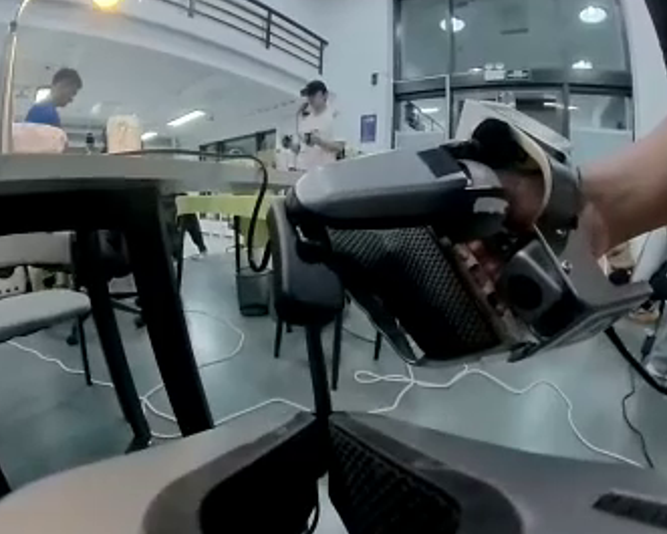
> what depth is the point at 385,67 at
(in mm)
4240 millimeters.
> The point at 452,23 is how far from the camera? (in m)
3.789 meters.
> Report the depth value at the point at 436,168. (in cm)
13.6 centimeters.
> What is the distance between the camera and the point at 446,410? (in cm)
102.9 centimeters.
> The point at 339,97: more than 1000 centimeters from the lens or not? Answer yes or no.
No.
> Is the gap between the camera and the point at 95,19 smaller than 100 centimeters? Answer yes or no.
No.
